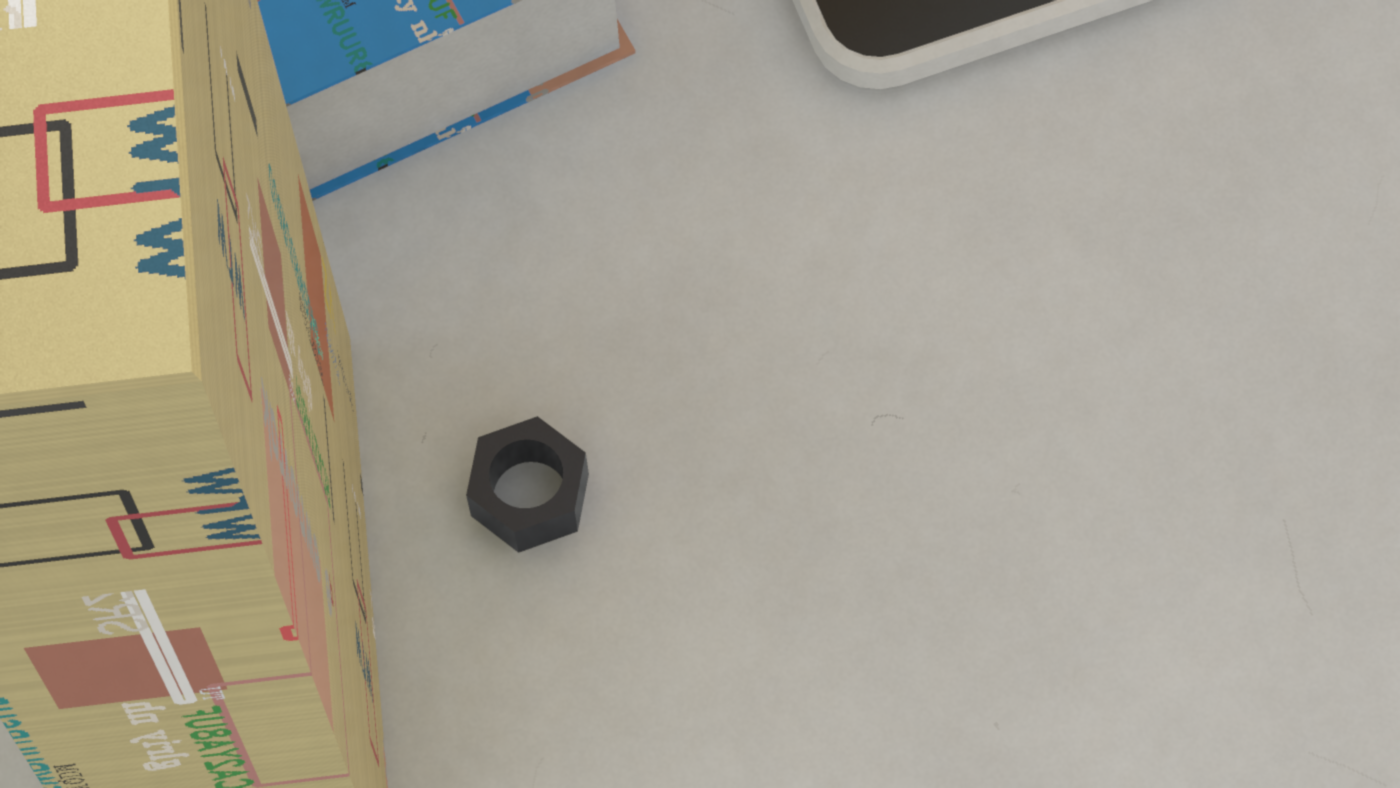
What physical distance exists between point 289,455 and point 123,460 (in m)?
0.07

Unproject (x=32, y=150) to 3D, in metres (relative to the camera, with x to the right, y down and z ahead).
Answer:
(-0.065, -0.024, 0.353)

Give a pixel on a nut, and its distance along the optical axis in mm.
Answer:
[515, 452], 532 mm

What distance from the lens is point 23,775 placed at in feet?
1.70

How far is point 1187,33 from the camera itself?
0.56 metres

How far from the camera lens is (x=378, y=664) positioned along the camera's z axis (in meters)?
0.52

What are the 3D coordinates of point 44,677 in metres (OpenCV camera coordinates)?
(-0.074, 0.032, 0.411)

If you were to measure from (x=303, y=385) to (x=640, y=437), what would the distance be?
93 millimetres

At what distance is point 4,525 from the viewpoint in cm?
37.0

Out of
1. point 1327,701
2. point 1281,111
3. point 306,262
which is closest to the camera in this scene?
point 306,262

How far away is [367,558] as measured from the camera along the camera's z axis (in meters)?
0.53

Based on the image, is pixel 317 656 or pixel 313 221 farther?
pixel 313 221

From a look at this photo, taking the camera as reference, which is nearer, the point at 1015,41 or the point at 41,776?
the point at 41,776

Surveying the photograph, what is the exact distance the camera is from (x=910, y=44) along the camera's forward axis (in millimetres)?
553

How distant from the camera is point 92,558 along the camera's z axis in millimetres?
380

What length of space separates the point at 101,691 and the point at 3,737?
109 mm

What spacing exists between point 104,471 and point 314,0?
0.606ft

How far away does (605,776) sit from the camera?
51.6cm
